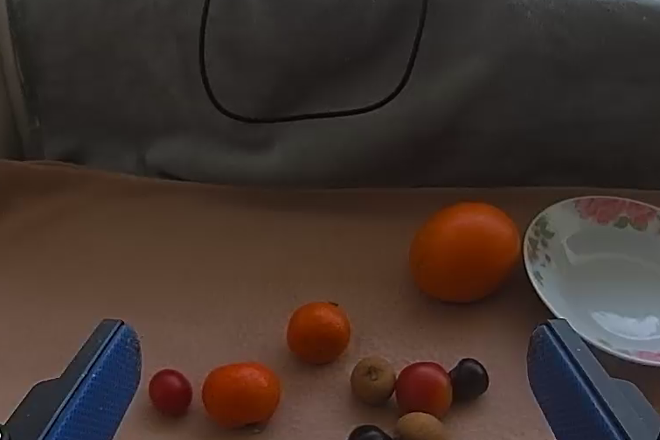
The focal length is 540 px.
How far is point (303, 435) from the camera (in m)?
0.26
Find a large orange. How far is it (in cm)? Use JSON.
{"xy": [465, 250], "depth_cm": 32.7}
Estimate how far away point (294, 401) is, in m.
0.28
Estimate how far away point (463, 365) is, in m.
0.28
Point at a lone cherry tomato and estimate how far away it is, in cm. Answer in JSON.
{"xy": [170, 393], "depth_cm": 26.2}
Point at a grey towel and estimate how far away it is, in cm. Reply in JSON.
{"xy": [520, 69], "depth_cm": 37.4}
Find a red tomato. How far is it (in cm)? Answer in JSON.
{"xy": [424, 388], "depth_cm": 26.4}
